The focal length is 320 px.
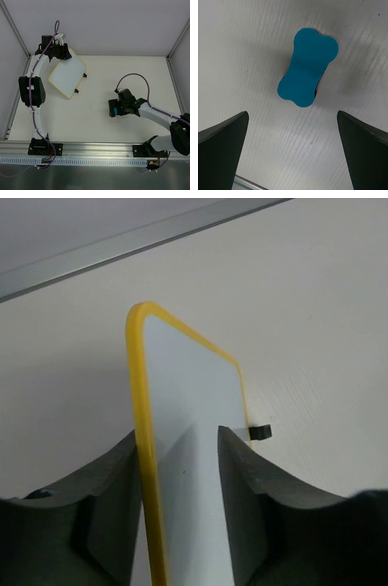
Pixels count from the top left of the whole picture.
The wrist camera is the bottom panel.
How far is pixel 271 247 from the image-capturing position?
0.37 metres

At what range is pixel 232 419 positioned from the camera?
0.829 feet

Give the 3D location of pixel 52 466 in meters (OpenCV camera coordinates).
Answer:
(-0.127, 0.067, 0.278)

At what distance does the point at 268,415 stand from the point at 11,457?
0.25 metres

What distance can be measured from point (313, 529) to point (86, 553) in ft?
0.14

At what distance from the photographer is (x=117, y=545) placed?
0.275ft

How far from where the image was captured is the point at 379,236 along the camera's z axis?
0.42 metres

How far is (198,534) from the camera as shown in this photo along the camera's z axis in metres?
0.14

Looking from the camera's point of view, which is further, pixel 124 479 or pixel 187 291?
pixel 187 291

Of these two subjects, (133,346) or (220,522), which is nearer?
(133,346)

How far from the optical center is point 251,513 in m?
0.07

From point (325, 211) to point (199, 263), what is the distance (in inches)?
7.53

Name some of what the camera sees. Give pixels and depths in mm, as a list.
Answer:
- whiteboard [187,392]: 162 mm
- metal rail [86,254]: 323 mm

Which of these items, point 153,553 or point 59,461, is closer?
point 153,553

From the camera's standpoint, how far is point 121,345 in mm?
310

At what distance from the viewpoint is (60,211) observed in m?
0.27

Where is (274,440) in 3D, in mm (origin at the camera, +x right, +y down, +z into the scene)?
(85, 52, 339)

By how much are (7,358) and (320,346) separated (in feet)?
1.08
